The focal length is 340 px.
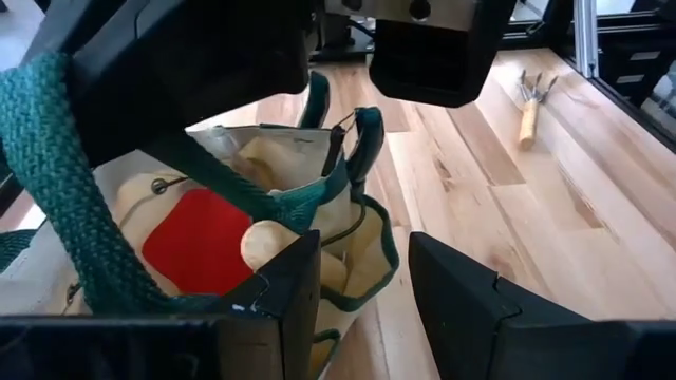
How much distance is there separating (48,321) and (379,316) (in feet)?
0.821

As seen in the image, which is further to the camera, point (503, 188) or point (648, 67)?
point (648, 67)

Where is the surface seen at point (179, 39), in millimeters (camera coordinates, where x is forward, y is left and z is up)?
(86, 41, 39)

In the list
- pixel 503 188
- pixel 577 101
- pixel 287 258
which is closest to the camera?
pixel 287 258

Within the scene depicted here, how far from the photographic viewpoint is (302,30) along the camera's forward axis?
4.13 inches

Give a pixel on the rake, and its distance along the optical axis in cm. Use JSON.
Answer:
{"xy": [528, 106], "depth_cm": 44.1}

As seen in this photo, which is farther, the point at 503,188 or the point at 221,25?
the point at 503,188

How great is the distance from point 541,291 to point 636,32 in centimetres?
58.3

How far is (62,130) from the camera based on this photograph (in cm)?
7.1

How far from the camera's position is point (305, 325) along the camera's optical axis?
0.068 meters

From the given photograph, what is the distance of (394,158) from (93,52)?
33.7 centimetres

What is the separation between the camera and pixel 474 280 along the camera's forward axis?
0.072 meters

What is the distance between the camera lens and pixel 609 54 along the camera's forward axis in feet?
1.968

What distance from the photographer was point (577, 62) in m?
0.528

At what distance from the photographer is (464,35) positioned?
0.099 metres

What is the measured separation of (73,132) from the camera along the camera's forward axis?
0.240 ft

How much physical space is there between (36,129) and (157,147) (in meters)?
0.032

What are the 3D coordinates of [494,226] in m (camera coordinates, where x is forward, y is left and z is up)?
(0.321, -0.146, -0.032)
